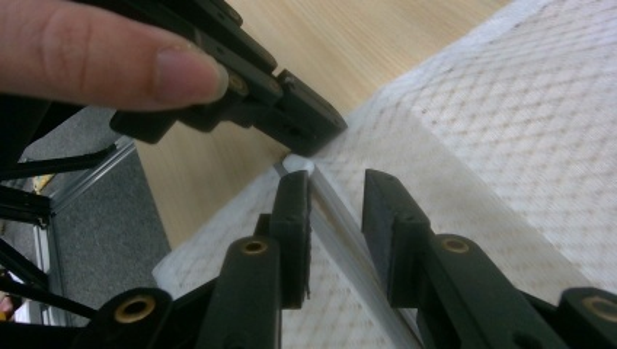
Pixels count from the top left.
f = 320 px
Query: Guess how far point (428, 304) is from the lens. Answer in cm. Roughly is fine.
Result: 7cm.
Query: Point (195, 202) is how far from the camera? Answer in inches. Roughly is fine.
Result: 7in.
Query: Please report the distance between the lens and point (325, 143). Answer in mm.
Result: 156mm.
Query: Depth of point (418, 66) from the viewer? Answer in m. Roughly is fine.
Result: 0.16m.
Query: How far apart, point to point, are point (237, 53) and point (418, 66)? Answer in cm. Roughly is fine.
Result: 9cm.
